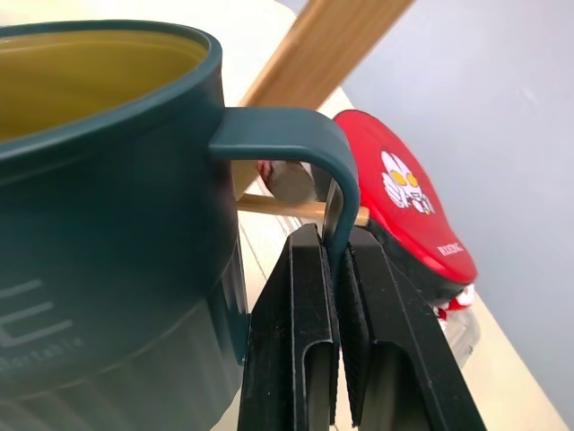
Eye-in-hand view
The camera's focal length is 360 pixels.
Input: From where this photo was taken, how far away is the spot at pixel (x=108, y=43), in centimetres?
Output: 9.3 cm.
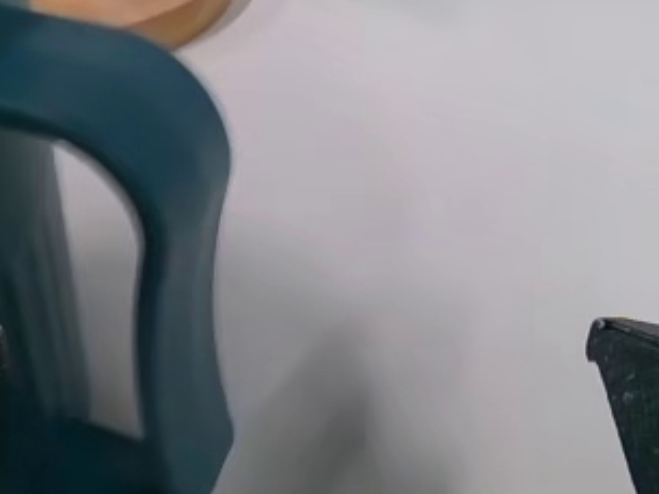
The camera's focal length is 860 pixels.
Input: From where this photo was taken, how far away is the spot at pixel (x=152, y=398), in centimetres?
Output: 10.1 cm.
